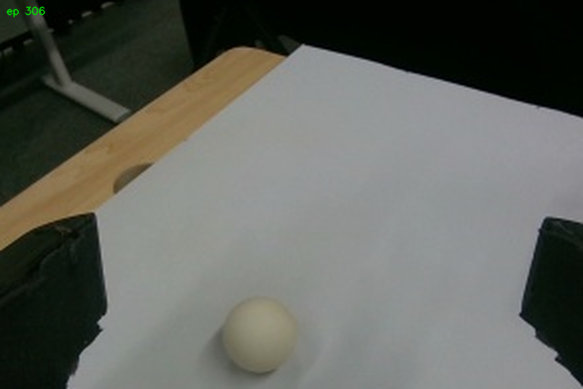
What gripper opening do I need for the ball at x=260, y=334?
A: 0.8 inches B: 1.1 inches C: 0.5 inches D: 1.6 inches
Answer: D
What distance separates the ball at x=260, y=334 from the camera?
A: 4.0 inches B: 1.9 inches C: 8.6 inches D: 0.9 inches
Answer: C
